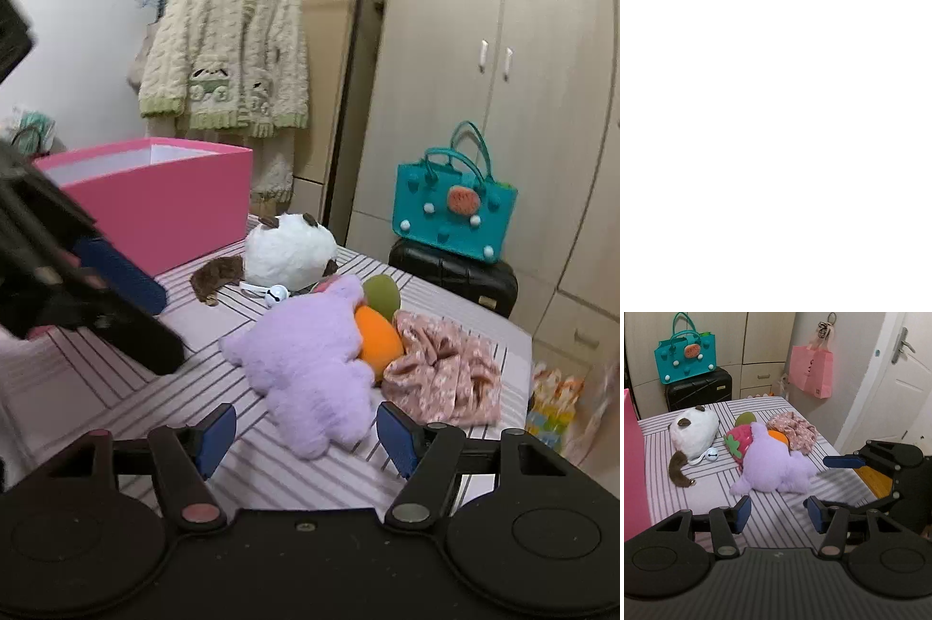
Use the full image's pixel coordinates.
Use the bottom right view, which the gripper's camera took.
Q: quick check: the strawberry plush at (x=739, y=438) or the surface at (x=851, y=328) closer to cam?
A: The strawberry plush at (x=739, y=438) sits closer.
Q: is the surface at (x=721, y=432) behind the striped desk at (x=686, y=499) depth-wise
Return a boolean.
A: True
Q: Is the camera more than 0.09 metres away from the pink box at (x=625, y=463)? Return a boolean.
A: True
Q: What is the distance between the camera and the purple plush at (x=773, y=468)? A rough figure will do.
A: Somewhere near 23 centimetres.
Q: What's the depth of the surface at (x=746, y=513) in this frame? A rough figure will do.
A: Maybe 13 centimetres.
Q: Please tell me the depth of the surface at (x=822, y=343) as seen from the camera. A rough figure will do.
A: Close to 77 centimetres.
